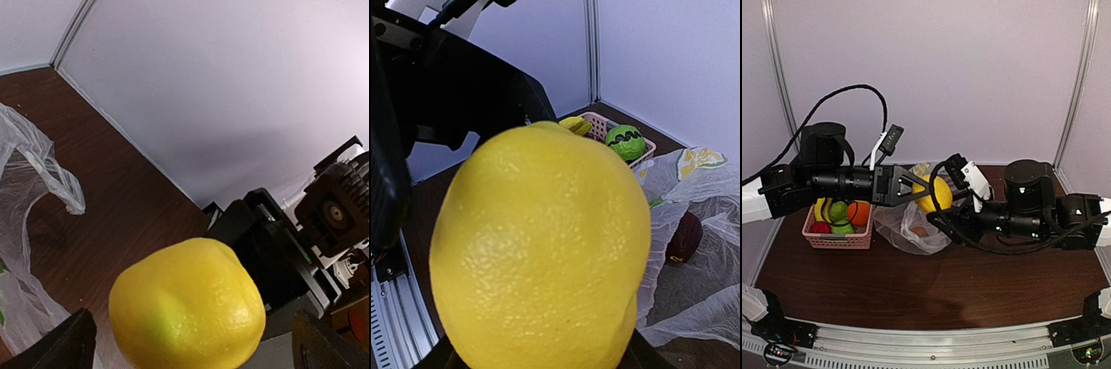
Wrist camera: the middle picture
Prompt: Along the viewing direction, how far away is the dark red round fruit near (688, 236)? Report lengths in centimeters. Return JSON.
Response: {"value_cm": 37.7}

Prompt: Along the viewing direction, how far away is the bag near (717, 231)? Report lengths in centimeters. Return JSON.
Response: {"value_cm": 44.1}

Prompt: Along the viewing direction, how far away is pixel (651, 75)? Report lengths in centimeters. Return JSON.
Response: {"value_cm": 65.7}

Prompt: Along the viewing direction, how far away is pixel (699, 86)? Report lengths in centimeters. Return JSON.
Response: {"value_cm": 55.1}

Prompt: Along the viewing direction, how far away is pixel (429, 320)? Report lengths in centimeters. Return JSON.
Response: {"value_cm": 35.2}

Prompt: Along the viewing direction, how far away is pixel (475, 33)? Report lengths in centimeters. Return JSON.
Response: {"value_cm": 54.8}

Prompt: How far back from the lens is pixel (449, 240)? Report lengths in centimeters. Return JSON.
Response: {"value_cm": 5.2}

